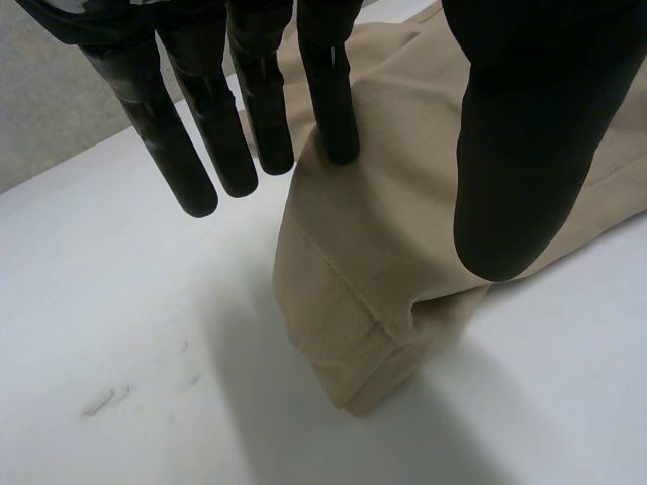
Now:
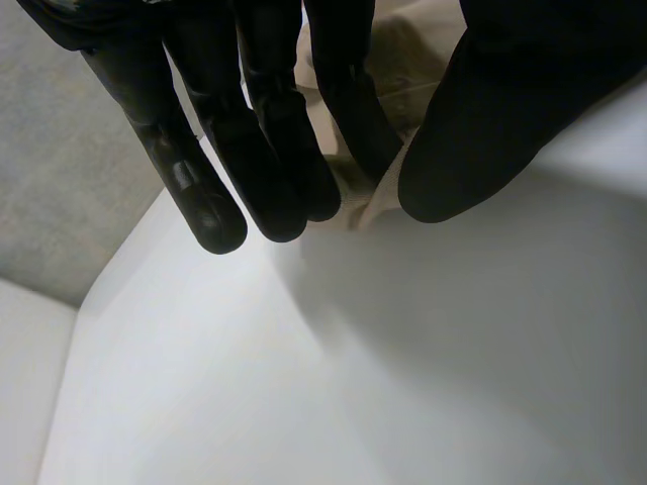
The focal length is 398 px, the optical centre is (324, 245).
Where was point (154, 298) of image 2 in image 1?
[32, 229]
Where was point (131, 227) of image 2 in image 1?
[32, 175]
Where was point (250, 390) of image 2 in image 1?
[77, 281]
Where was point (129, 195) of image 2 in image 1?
[42, 149]
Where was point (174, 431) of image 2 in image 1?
[16, 300]
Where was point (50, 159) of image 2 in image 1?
out of view
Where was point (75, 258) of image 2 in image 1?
out of view
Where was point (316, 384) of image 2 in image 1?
[113, 280]
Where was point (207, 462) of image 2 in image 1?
[34, 311]
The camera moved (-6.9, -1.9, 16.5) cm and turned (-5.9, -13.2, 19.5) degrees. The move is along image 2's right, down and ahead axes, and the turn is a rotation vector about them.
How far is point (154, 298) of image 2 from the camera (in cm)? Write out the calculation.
Same point in image 1: (32, 229)
Lens distortion: small
Without the rotation = (32, 229) rotated by (5.9, 13.2, -19.5) degrees = (157, 265)
Shift in y = 265 - 298 = -33 px
Pixels from centre = 265 - 245 = 20 px
Depth = (focal length * move down - pixels from centre * move ahead) / shift = (398 * (-1.9) - 20 * 16.5) / (-33) = (-756.2 - 330) / (-33) = -1086.2 / (-33) = 32.9 cm
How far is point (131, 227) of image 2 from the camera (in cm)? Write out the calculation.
Same point in image 1: (32, 175)
Lens distortion: small
Without the rotation = (32, 175) rotated by (5.9, 13.2, -19.5) degrees = (139, 221)
Shift in x = 139 - 131 = 8 px, too small to triangulate
Depth by eye: about 55.4 cm
